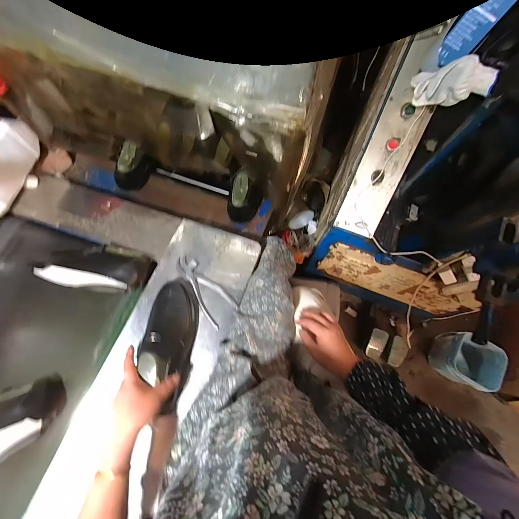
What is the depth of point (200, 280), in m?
0.61
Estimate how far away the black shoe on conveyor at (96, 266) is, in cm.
60.3
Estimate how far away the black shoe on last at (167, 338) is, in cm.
54.7
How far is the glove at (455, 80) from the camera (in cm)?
53.8
